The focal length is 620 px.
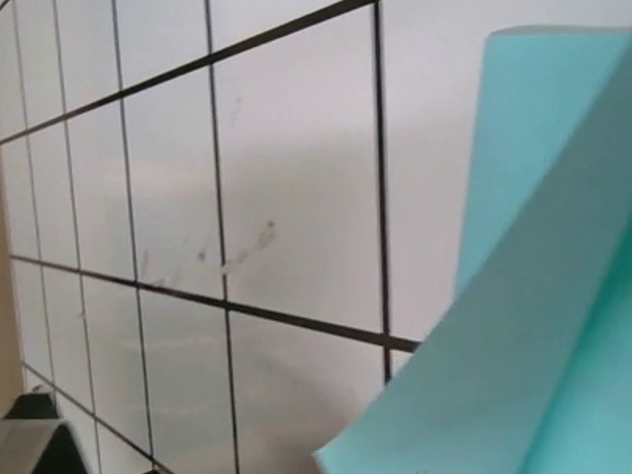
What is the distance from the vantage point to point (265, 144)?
23.1 centimetres

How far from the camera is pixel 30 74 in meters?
0.477

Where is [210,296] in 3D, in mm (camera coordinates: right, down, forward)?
(-46, 26, 277)

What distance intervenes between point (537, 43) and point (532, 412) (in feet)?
0.270

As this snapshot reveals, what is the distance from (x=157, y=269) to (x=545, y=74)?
9.23 inches

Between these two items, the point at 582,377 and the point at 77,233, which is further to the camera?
the point at 77,233

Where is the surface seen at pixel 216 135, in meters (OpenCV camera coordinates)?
(-0.040, -0.041, 0.260)

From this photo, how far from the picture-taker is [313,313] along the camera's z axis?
0.215 m

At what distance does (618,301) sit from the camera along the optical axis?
4.79 inches

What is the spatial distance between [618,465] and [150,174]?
0.838 ft

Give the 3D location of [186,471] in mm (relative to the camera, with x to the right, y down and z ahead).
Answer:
(-66, 120, 315)

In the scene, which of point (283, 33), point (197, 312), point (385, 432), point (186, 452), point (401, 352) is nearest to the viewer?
point (385, 432)

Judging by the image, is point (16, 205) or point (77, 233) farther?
point (16, 205)

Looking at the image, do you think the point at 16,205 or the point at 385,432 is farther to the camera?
the point at 16,205

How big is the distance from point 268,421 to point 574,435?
142mm

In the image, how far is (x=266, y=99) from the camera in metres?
0.228

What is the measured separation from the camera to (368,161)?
0.186 metres

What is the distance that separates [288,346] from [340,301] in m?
0.038

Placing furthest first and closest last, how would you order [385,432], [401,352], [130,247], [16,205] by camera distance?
1. [16,205]
2. [130,247]
3. [401,352]
4. [385,432]

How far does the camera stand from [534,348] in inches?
5.02

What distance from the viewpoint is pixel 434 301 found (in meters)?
0.167

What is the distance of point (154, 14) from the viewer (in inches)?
11.76

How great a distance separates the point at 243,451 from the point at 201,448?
0.043 metres
